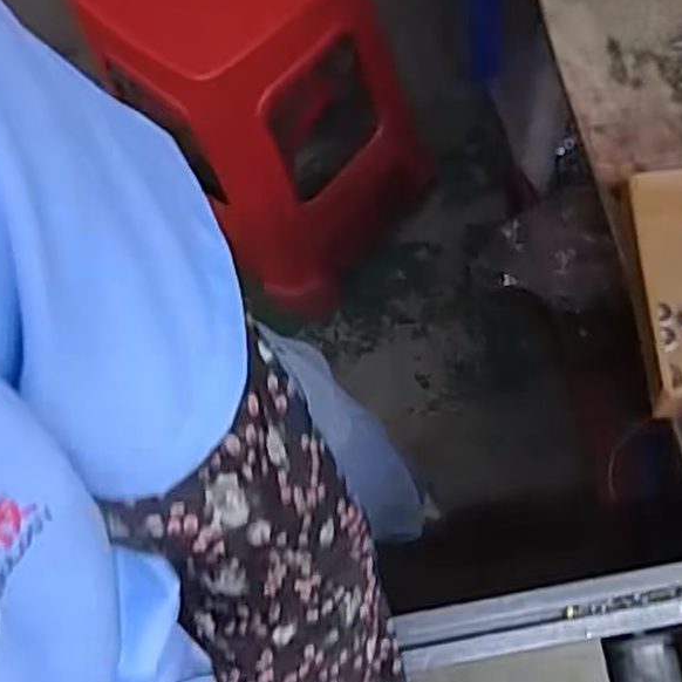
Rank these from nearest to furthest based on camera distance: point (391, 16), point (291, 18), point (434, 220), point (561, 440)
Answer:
point (291, 18), point (561, 440), point (434, 220), point (391, 16)

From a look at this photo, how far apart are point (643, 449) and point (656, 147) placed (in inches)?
20.61

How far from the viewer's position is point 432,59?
1.824 meters

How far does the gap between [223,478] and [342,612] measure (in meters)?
0.107

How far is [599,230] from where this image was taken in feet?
3.323

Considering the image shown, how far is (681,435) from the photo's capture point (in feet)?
1.862

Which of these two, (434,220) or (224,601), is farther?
(434,220)

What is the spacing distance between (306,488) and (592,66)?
540mm

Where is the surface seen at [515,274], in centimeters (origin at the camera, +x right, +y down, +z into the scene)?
(22.2, -8.3, 104.6)

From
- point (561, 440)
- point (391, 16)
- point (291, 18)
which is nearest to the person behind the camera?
point (291, 18)

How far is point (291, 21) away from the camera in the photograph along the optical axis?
1.081 m

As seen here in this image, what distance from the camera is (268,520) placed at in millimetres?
286

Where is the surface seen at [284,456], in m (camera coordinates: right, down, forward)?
(-0.019, 0.041, 0.296)

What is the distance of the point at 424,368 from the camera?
1465 millimetres

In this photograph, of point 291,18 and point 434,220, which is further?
point 434,220

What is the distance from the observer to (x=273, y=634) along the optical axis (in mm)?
341

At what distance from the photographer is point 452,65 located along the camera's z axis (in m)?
1.807

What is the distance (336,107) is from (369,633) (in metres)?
1.050

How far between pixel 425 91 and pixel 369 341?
65.7 centimetres

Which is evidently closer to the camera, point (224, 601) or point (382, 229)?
point (224, 601)

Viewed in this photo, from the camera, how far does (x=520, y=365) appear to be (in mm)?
1364

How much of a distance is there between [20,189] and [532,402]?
122.6 centimetres

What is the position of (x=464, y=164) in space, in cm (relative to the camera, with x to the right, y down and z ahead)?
(23.9, -33.1, 159.4)
